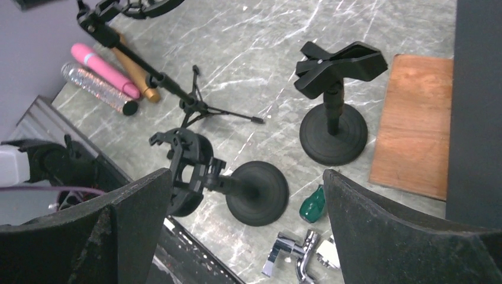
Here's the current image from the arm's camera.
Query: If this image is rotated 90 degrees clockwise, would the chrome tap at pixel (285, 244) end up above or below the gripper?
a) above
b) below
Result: b
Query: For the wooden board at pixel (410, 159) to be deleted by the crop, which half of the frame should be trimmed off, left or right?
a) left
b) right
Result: b
